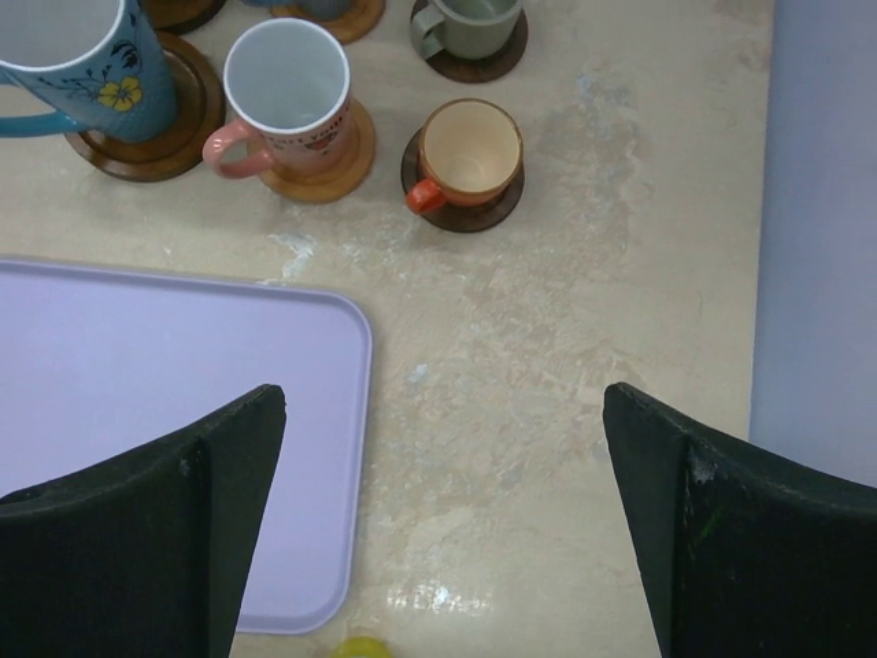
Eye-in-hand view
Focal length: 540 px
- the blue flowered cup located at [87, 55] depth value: 26.7 centimeters.
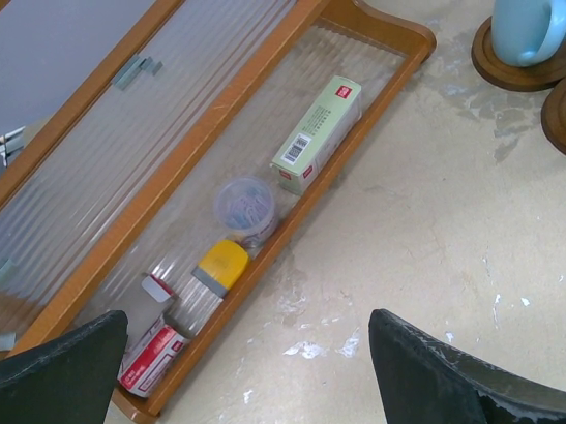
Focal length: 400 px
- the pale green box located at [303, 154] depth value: 38.5 centimeters.
